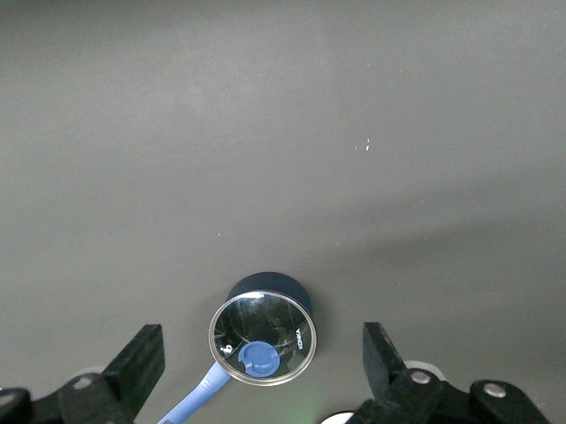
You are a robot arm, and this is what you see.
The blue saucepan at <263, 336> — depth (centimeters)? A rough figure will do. roughly 54 centimetres
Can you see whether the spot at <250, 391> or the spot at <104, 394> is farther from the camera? the spot at <250, 391>
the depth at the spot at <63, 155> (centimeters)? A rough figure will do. roughly 57 centimetres
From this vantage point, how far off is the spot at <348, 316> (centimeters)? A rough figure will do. roughly 62 centimetres
